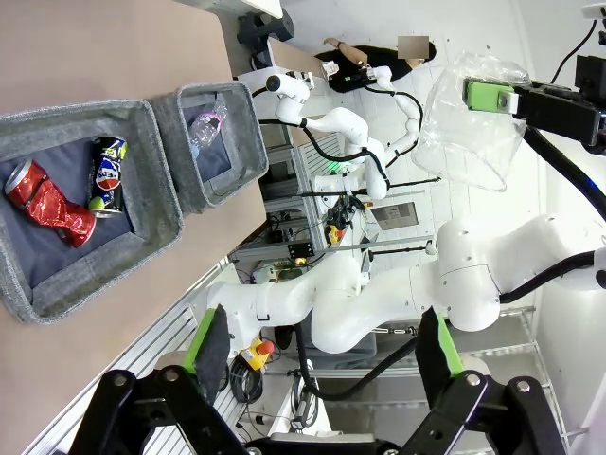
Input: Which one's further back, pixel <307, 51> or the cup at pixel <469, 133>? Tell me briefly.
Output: Looks like pixel <307, 51>.
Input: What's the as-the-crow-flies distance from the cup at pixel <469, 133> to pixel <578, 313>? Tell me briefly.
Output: ~3343 mm
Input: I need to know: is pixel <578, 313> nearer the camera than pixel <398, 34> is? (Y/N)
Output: Y
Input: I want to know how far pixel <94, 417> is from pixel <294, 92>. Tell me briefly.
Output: approx 1388 mm
